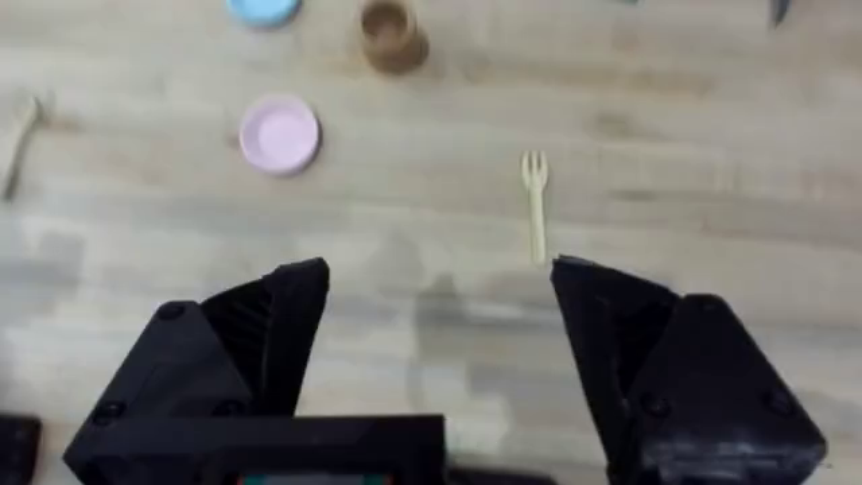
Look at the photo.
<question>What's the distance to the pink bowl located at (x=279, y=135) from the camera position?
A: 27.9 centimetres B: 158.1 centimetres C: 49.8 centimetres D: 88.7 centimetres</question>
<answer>C</answer>
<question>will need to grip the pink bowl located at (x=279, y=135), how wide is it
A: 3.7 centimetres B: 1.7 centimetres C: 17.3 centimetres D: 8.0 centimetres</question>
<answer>D</answer>
